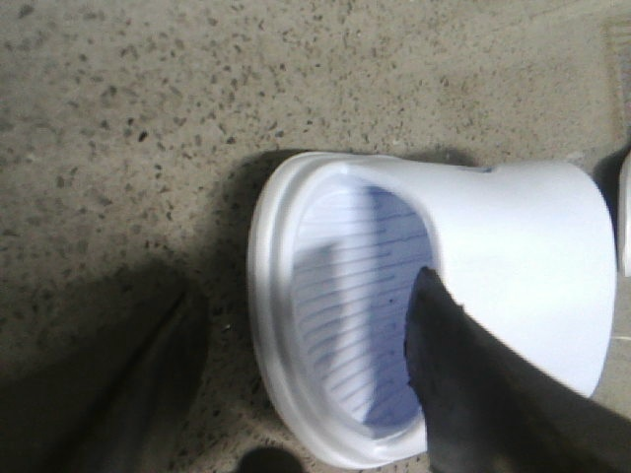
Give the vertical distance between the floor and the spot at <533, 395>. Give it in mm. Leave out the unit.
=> 87
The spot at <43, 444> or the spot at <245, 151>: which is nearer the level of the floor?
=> spot at <245, 151>
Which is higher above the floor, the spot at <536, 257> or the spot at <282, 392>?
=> spot at <536, 257>
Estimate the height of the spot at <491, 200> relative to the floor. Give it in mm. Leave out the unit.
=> 46
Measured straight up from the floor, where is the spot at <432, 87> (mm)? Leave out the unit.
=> 0
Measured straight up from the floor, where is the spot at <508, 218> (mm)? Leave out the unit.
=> 49
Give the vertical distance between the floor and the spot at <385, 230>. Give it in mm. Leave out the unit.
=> 26
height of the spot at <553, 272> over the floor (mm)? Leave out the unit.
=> 55
